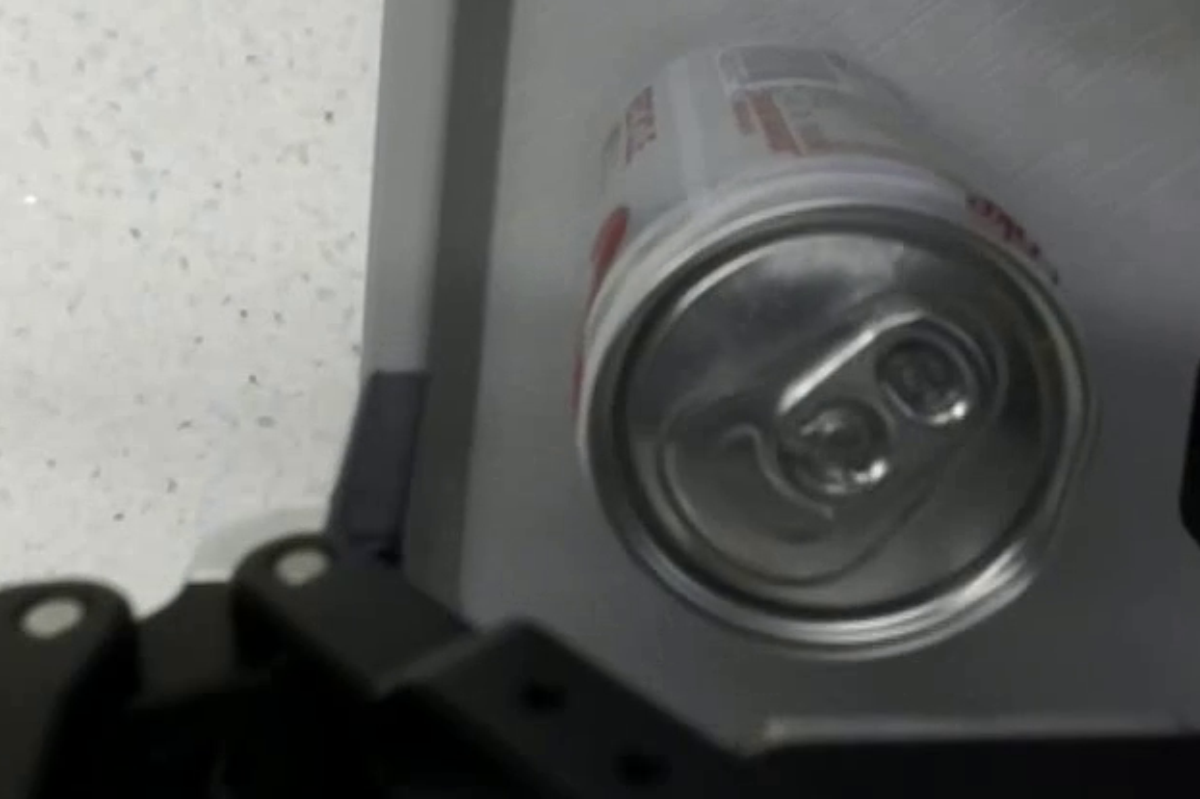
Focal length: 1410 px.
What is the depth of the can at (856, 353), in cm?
14.6
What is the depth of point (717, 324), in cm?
14.5
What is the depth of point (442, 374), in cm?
26.1
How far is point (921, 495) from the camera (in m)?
0.15
